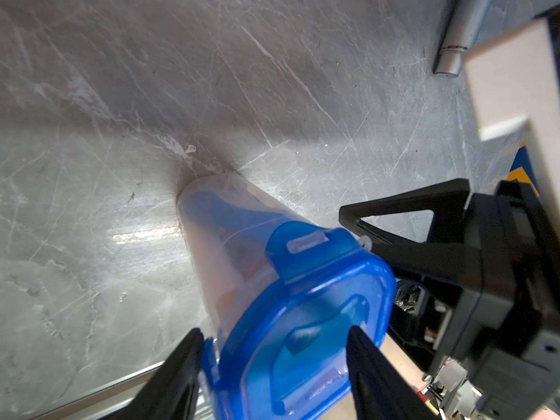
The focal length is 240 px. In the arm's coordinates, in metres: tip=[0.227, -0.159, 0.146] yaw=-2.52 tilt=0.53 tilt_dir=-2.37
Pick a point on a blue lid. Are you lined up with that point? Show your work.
Blue lid: at (278, 375)
Where the gripper would land: (277, 339)
Gap right in the picture ≈ -0.004 m
Gap up in the picture ≈ -0.006 m
Picture right, in the arm's axes = (cos(yaw), sin(yaw)) = (cos(-2.52), sin(-2.52)) = (-0.813, -0.582)
Picture up, in the arm's axes = (-sin(yaw), cos(yaw)) = (0.582, -0.813)
Move = gap right · picture right + gap up · picture up = -0.004 · (-0.813, -0.582) + (-0.006) · (0.582, -0.813) = (0.000, 0.007) m
New position = tip + move = (0.227, -0.159) + (0.000, 0.007) = (0.227, -0.152) m
Distance to move = √(0.000² + 0.007²) = 0.007 m
Lined up (within 0.02 m)? 0.007 < 0.02, so yes
